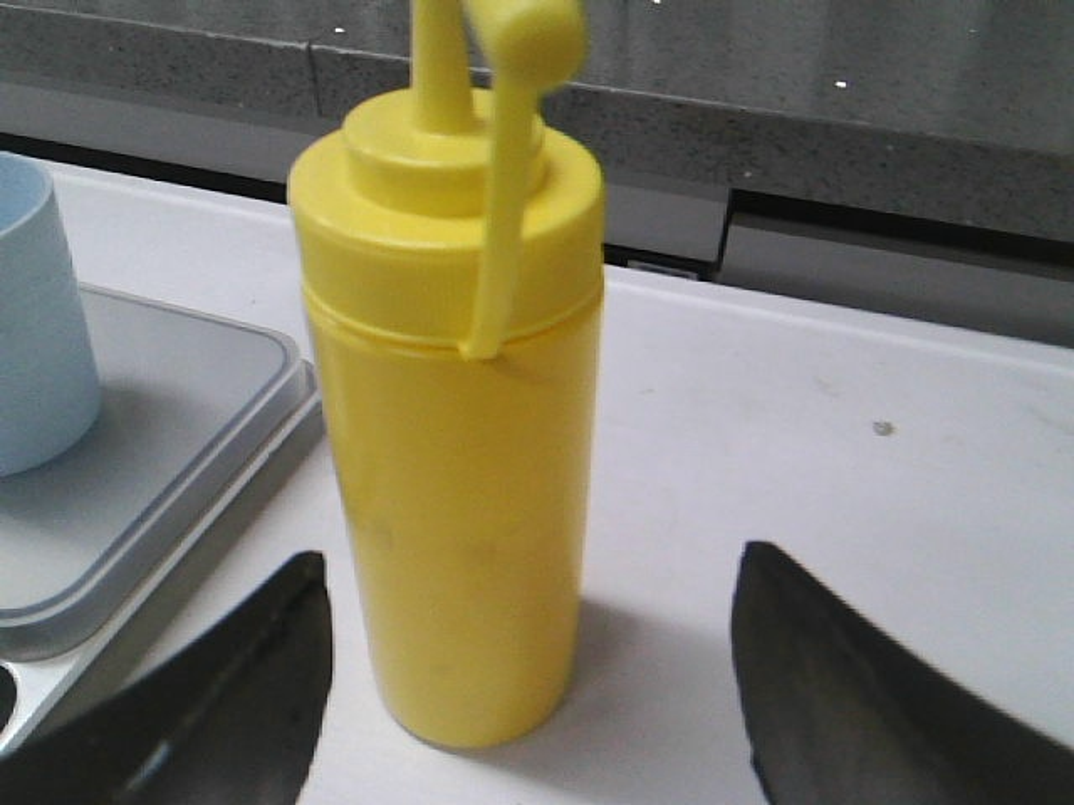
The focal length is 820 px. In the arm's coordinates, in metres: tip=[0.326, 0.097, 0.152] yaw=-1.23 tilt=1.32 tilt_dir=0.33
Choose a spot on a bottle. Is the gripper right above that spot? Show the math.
Bottle: pixel (450, 421)
Where the gripper would land: below the image
Gap right in the image ≈ -0.019 m
Gap up in the image ≈ 0.048 m
Image right, in the arm's axes = (cos(yaw), sin(yaw)) = (cos(-1.23), sin(-1.23)) = (0.334, -0.942)
Image up, in the arm's axes = (-sin(yaw), cos(yaw)) = (0.942, 0.334)
Move = gap right × image right + gap up × image up = -0.019 × (0.334, -0.942) + 0.048 × (0.942, 0.334) = (0.039, 0.034) m
New position = tip + move = (0.326, 0.097) + (0.039, 0.034) = (0.365, 0.131) m
Distance to move = √(0.039² + 0.034²) = 0.052 m
Lined up (within 0.02 m)? 0.052 ≥ 0.02, so no
